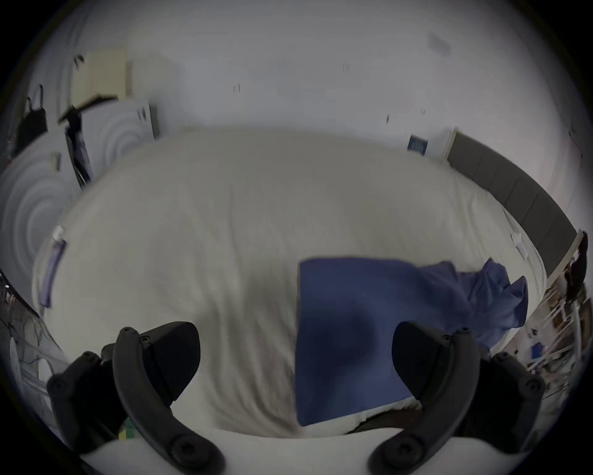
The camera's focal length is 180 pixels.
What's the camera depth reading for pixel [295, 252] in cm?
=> Around 21.9 cm
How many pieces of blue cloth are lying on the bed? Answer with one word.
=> One
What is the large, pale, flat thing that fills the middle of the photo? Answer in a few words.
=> A bed with a pale sheet
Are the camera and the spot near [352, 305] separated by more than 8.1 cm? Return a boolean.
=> True
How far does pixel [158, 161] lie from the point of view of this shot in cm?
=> Around 42.3 cm
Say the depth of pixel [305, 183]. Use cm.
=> Around 34.2 cm
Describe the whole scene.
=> A wide, fisheye view looks down on a bed with a wrinkled off-white sheet against a pale wall. A blue cloth lies on the bed, spread fairly flat with one end bunched up. Dark gripper parts show at the bottom left and right, and there is clutter around the edges of the room.
